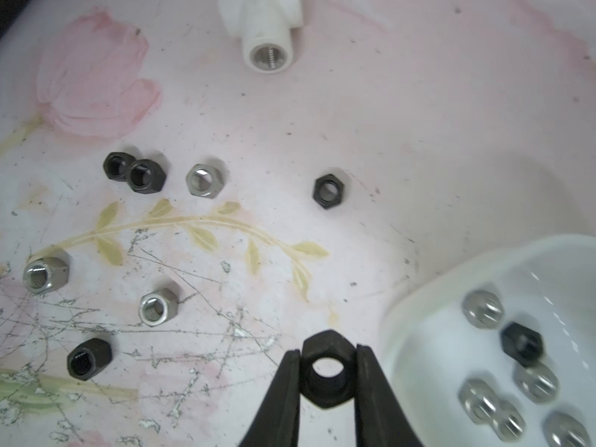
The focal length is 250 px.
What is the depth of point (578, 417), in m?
0.190
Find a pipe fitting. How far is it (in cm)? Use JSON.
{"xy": [158, 303], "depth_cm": 20.2}
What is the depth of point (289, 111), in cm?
21.7
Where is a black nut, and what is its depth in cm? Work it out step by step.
Position in the image: (88, 359)
Edge pixels: (79, 344), (98, 372)
Span in pixels = √((98 - 79)² + (372 - 344)²) = 34 px
True span ≈ 2.4 cm
Depth = focal length × true span / span in pixels = 250 × 2.4 / 34 = 17.6 cm
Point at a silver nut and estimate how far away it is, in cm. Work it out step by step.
Position in the image: (46, 272)
Edge pixels: (40, 258), (51, 290)
Span in pixels = √((51 - 40)² + (290 - 258)²) = 34 px
True span ≈ 2.5 cm
Depth = focal length × true span / span in pixels = 250 × 2.5 / 34 = 18.4 cm
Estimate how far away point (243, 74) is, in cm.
22.1
